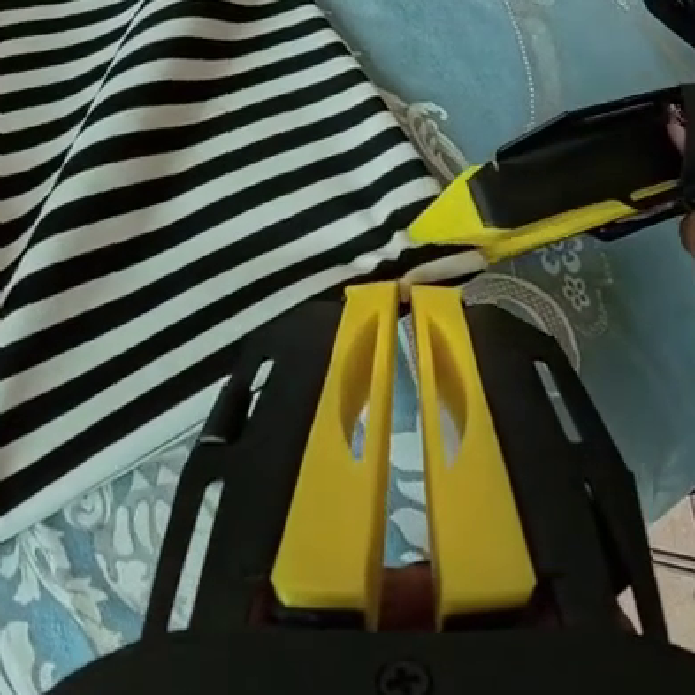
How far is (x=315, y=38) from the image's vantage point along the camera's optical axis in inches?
11.19

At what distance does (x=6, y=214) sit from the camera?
0.217 m

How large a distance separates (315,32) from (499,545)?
12.69 inches

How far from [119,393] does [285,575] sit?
171mm

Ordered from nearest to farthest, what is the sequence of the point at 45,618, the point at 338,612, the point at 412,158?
the point at 338,612, the point at 45,618, the point at 412,158

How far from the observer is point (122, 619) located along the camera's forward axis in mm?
204

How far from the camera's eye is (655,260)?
0.352 metres

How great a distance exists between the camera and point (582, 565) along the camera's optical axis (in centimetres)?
6.3

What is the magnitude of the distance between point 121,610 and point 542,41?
20.17 inches

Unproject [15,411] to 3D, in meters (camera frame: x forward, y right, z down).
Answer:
(0.192, -0.146, 0.030)

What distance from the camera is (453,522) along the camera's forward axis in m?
0.072

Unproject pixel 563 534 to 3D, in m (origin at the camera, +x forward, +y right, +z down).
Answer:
(0.068, 0.032, 0.029)

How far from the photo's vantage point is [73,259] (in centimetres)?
21.0

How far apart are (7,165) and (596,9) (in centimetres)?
55.2

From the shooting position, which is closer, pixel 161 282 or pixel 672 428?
pixel 161 282

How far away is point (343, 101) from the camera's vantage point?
0.277m

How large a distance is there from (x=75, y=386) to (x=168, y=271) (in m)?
0.069

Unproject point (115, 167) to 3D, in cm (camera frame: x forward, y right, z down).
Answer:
(22.1, -11.6, -8.6)

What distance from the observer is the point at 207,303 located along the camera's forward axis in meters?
0.232

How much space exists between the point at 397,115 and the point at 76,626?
0.346m

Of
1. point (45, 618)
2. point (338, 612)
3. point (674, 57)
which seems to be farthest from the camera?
point (674, 57)

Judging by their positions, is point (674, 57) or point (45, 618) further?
point (674, 57)
